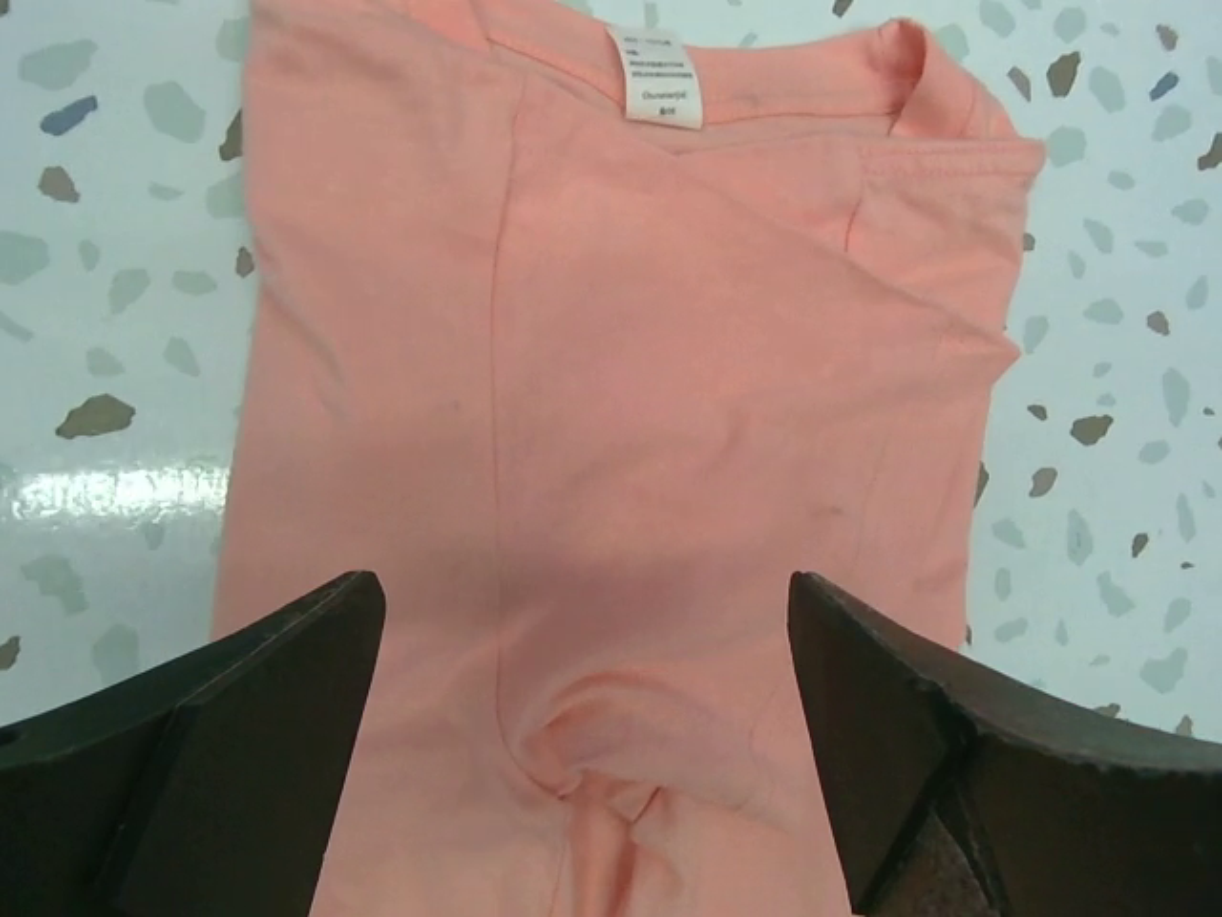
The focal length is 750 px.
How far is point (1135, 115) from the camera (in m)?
0.283
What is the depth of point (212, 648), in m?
0.100
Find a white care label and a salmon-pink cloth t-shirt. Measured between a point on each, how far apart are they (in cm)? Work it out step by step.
White care label: pixel (659, 75), depth ≈ 24.3 cm
Salmon-pink cloth t-shirt: pixel (596, 371), depth ≈ 23.5 cm
Difference in the image plane ≈ 10.0 cm
Depth difference = 24.3 − 23.5 = 0.8 cm
Straight-line distance = √(difference in the image plane² + depth difference²) = √(10.0² + 0.8²) = 10.0 cm
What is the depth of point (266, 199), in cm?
21.6
